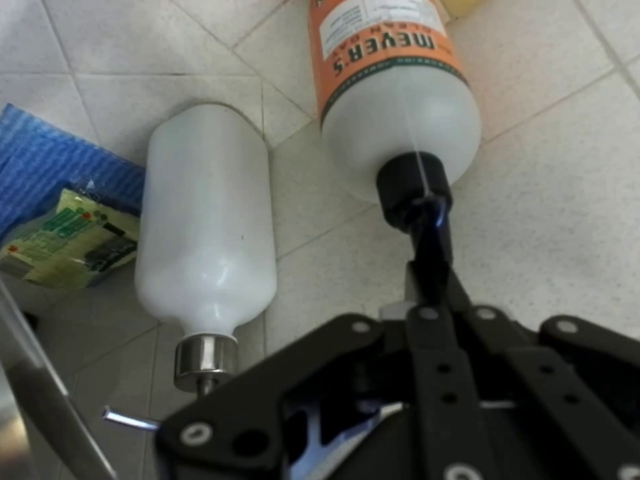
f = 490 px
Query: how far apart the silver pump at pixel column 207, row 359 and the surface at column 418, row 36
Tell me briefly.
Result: ~17.4 cm
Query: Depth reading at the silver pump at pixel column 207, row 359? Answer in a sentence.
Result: That's 23.9 cm.
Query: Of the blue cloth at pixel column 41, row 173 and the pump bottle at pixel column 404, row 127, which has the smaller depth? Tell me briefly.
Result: Going with the pump bottle.
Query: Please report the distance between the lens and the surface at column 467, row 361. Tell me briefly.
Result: Close to 9.9 cm.
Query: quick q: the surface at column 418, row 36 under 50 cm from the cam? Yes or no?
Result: Yes
